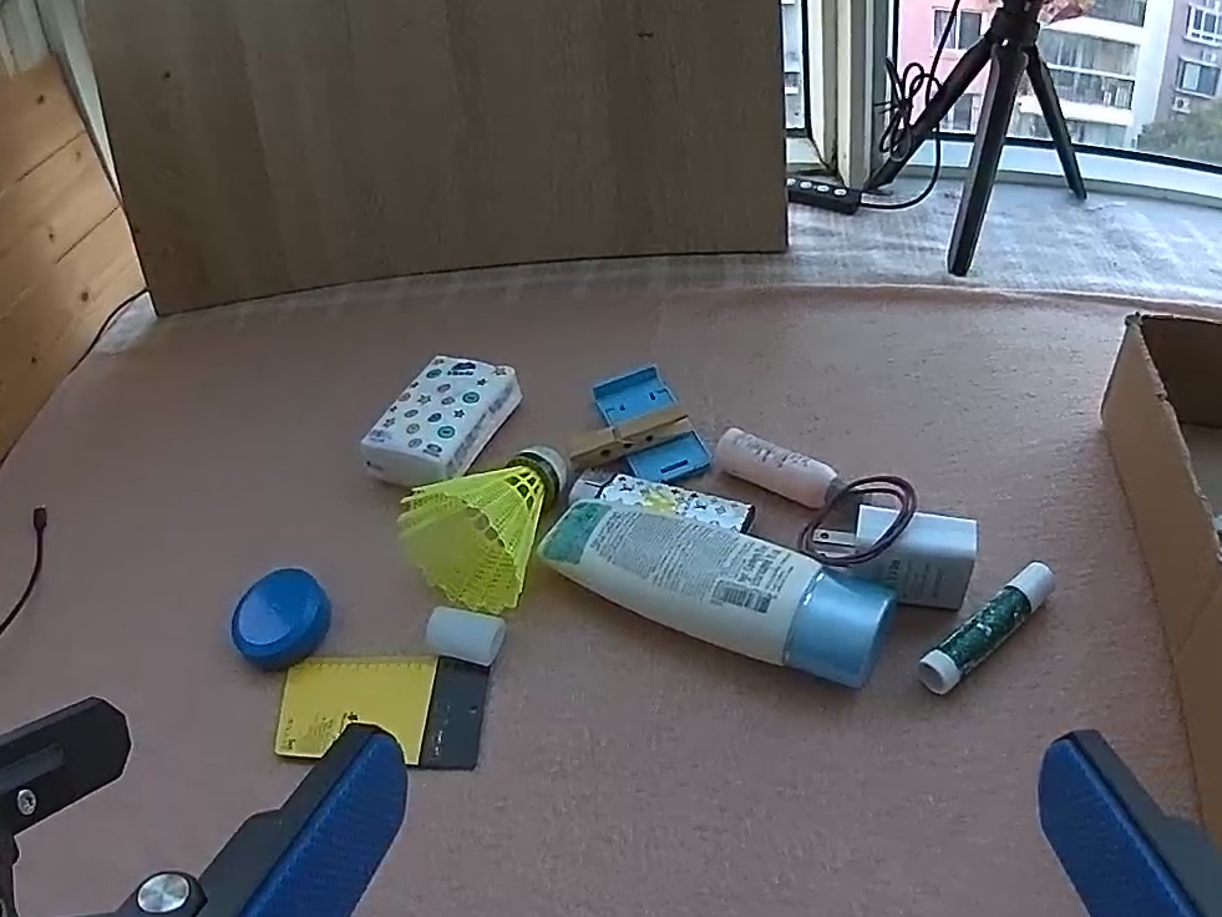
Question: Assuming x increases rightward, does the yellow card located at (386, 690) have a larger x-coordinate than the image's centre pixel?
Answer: No.

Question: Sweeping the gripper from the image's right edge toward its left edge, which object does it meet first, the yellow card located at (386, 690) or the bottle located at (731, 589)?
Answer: The bottle.

